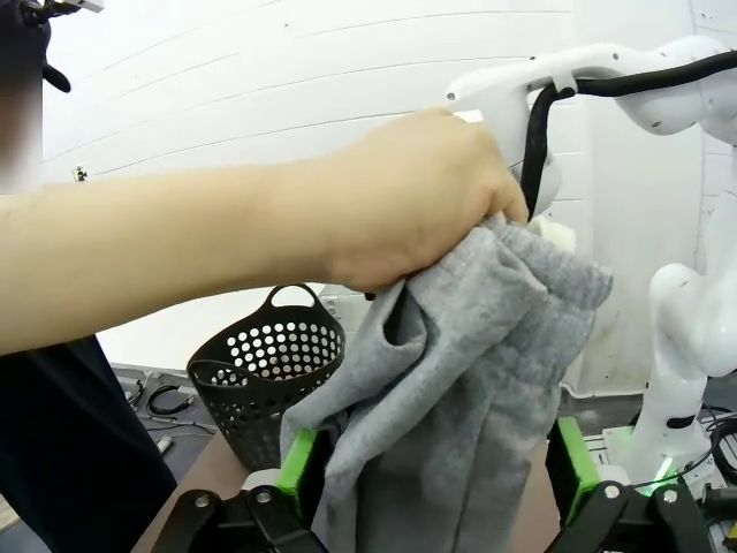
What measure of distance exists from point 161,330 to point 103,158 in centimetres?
137.0

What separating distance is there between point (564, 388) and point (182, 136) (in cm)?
222.4

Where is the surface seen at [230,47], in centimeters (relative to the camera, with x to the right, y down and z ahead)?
(-60.0, -103.3, 157.0)

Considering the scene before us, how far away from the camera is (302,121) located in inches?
64.72

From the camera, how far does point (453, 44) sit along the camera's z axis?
1435mm

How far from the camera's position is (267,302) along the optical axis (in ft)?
2.389

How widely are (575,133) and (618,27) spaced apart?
0.528 metres

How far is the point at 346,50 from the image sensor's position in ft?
4.956

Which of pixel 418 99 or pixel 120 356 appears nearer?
pixel 120 356

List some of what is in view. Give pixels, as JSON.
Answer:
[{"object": "training pants", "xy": [461, 379]}]

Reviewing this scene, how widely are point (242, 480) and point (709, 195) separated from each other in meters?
1.993

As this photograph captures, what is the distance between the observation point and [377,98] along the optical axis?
1.566 metres

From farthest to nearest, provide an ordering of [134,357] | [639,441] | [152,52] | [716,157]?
1. [152,52]
2. [716,157]
3. [134,357]
4. [639,441]

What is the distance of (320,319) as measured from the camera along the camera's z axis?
69.4 cm

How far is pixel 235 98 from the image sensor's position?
165.6 centimetres

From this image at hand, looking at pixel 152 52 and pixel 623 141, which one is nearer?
pixel 623 141

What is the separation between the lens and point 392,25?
1446 mm

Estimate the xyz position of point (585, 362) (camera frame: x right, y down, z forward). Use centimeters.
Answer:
(104.0, 38.0, 177.7)
